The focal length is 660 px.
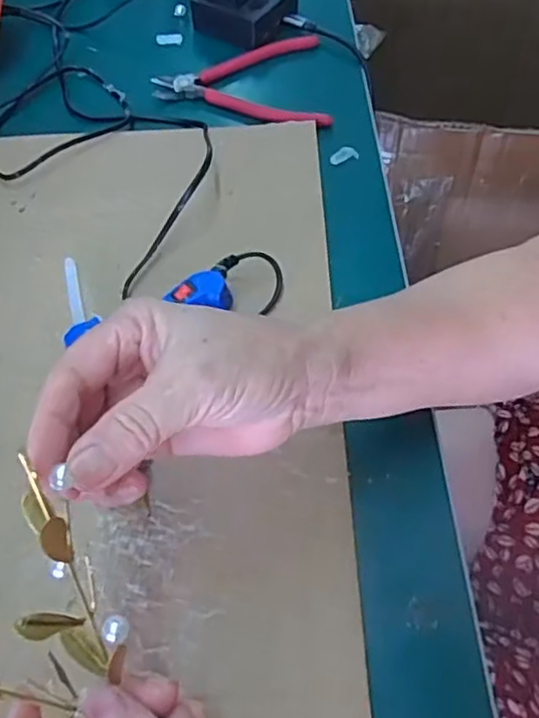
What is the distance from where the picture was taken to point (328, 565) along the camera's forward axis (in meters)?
0.356

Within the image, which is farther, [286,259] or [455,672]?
[286,259]

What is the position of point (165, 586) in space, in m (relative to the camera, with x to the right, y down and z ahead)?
(-0.054, 0.114, 0.350)

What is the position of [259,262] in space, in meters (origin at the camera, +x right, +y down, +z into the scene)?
(-0.007, -0.066, 0.437)

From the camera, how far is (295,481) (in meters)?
0.371

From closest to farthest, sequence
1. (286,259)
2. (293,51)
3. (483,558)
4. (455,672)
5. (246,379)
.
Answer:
(246,379), (455,672), (286,259), (483,558), (293,51)

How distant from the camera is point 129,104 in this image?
0.540 m

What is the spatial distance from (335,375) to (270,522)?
4.40 inches

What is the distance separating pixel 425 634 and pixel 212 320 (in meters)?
0.197

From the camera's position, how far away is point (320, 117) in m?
0.514

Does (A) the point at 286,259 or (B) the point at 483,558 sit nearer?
(A) the point at 286,259

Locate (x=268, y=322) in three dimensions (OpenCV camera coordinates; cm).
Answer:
(-0.1, -1.6, 28.2)

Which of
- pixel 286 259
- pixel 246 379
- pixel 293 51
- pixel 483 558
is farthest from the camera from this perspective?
pixel 293 51

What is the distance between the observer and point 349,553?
0.359 m

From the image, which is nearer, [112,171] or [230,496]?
[230,496]

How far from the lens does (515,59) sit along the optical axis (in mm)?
1057

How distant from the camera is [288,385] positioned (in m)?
0.274

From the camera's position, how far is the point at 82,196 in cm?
47.7

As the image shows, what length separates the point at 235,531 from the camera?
36.2cm

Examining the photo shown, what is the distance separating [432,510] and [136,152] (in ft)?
1.099

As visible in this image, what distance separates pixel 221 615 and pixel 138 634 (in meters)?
0.042

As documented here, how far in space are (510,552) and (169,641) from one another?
0.249 meters

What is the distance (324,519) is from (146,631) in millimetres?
105
